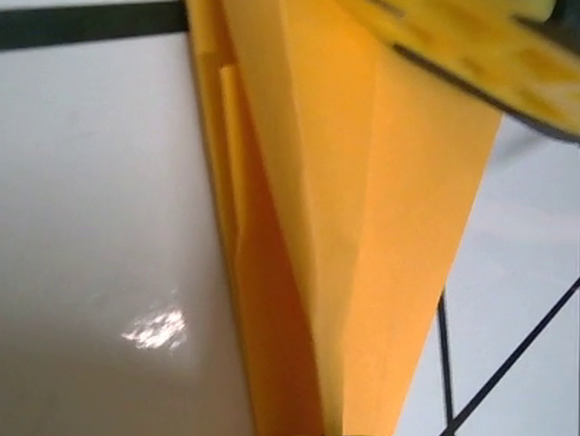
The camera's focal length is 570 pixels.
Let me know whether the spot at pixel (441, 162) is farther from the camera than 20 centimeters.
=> no
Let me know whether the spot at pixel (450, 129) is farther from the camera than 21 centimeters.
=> no
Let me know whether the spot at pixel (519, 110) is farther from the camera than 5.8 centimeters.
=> yes
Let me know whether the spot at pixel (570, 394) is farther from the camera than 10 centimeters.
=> yes
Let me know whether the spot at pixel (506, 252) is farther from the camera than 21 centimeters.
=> no
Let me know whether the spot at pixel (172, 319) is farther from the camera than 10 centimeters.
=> no
